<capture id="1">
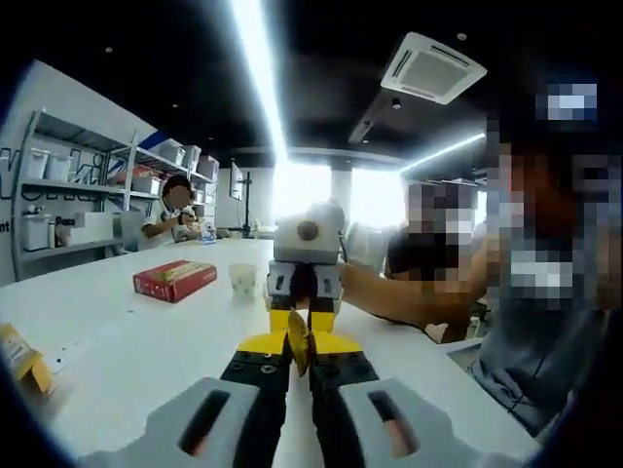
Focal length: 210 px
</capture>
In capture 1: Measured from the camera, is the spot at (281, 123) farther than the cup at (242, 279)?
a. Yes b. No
a.
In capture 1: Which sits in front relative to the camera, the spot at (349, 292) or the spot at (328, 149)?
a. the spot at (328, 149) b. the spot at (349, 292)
b.
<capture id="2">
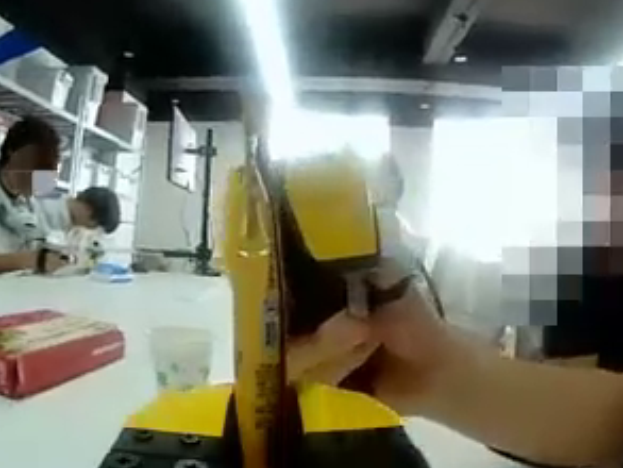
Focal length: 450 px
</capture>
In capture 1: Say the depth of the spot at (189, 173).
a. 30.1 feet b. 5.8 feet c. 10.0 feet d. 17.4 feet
c.
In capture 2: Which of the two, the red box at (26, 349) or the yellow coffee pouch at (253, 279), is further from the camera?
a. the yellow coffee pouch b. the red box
b.
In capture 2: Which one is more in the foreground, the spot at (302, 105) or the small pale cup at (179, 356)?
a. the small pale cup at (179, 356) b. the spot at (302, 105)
a.
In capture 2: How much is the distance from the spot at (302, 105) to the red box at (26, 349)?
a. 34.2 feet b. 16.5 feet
b.
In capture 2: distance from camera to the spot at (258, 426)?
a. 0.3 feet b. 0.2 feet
a.
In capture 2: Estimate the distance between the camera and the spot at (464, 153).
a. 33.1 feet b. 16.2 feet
b.
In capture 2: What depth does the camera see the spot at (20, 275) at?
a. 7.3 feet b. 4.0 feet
b.
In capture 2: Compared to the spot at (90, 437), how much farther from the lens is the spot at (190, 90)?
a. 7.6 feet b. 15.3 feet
b.
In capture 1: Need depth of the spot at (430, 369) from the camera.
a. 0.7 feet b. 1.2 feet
a.
